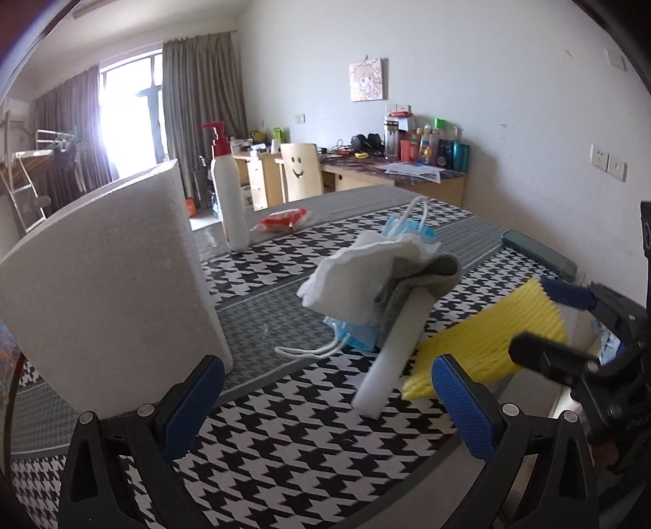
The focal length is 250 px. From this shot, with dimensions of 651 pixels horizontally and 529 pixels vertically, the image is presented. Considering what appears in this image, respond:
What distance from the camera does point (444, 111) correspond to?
36.98 inches

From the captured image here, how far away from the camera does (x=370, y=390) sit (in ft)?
0.510

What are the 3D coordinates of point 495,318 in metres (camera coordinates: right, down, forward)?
(0.114, 0.024, 0.143)

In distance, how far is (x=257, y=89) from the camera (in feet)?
7.675

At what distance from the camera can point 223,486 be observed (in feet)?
0.364

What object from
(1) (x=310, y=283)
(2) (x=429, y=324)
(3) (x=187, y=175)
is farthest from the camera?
(3) (x=187, y=175)

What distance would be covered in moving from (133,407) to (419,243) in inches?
10.39

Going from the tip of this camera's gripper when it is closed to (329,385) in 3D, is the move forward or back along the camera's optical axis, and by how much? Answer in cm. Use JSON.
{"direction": "forward", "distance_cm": 4.9}

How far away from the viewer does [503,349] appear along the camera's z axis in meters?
0.122

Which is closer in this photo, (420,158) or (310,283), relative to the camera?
(310,283)

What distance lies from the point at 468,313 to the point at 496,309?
0.306 feet

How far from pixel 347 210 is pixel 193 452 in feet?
1.545

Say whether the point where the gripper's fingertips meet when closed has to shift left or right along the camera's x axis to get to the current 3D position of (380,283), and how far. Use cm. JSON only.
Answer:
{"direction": "right", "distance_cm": 4.1}

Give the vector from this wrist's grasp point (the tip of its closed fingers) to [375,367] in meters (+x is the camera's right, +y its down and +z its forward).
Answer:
(0.033, 0.023, 0.034)

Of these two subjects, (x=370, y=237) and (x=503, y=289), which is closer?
(x=370, y=237)

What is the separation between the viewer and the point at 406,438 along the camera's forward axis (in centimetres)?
14.0

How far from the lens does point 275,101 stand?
214.0cm

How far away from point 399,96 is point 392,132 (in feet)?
1.007

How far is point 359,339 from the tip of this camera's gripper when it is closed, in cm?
7.3

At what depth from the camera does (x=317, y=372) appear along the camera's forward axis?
0.190 m

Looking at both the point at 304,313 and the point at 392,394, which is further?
the point at 304,313

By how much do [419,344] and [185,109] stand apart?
12.604ft

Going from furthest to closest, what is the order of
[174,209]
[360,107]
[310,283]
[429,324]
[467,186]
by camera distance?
[360,107]
[467,186]
[429,324]
[310,283]
[174,209]

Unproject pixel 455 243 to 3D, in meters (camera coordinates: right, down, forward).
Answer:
(0.205, -0.065, 0.363)

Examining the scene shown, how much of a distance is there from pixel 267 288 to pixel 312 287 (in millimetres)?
133

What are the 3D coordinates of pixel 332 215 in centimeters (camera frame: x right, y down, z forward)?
(1.0, -12.9, 46.6)

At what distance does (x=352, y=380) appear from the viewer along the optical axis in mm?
182
